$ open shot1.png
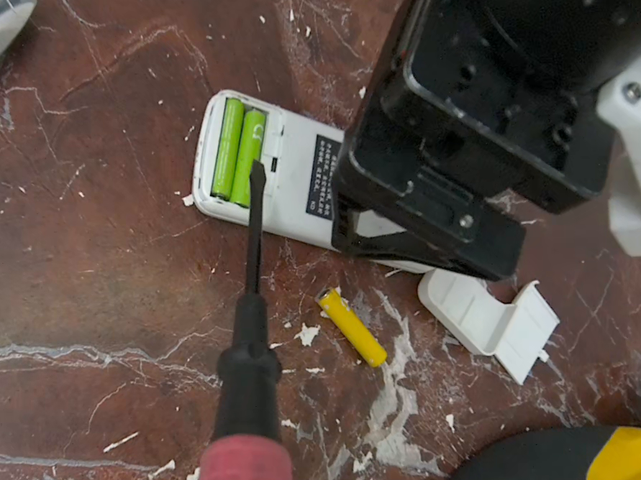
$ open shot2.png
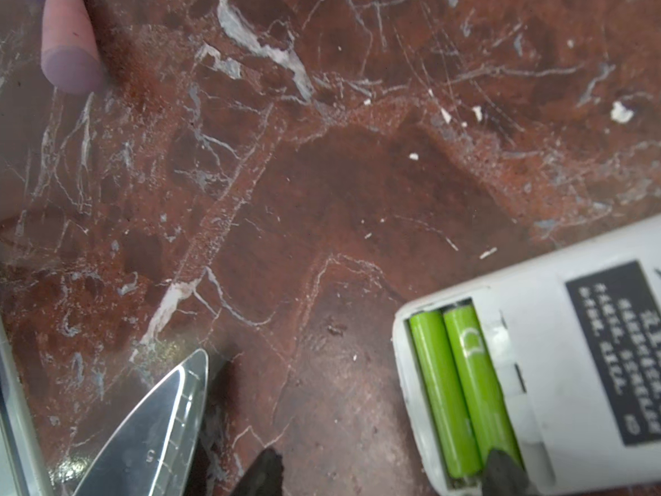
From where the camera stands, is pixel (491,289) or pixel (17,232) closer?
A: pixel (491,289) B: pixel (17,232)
A
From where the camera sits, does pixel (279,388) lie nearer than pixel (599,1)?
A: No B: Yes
A
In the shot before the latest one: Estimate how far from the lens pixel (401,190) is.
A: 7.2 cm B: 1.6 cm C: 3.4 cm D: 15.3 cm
D
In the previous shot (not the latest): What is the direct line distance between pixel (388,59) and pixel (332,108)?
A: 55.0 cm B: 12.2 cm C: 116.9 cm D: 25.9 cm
B
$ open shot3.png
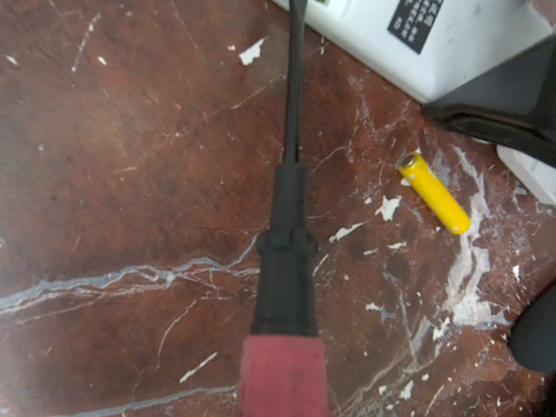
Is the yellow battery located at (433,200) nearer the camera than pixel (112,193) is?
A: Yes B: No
B
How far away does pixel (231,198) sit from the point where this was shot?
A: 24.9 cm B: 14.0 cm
B
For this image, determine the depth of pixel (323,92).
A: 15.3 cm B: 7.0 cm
A
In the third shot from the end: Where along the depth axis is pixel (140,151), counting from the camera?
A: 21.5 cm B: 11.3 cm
A
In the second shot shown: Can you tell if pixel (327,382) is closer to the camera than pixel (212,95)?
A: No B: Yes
B
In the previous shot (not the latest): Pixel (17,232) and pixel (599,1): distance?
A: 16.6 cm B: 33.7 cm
B
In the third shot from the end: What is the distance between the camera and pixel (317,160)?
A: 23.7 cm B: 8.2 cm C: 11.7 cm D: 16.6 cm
A
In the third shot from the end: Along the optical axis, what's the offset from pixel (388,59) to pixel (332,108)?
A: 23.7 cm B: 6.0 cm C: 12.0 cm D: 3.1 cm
C
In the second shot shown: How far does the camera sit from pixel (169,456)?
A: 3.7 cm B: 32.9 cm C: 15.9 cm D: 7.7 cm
C
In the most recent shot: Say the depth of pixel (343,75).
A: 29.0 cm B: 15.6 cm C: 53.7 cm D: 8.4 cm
B
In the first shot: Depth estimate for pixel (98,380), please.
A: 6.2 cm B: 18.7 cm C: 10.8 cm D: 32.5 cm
B
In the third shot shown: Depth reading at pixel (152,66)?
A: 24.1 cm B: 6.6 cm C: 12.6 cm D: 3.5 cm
C
